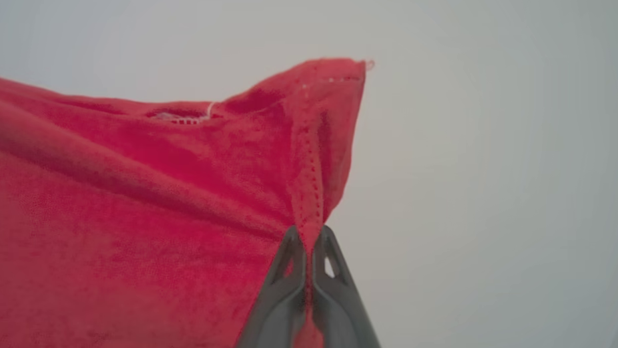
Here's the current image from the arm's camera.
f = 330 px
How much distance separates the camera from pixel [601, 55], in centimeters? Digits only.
31.8
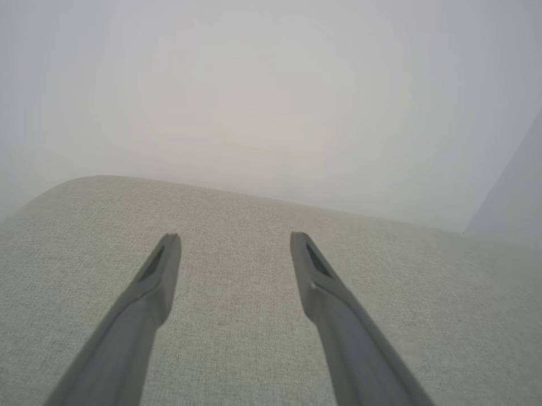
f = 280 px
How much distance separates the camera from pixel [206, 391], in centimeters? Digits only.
20.0
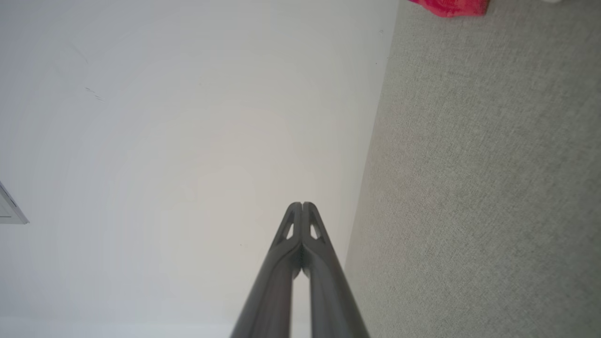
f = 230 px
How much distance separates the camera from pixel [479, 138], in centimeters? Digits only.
15.3
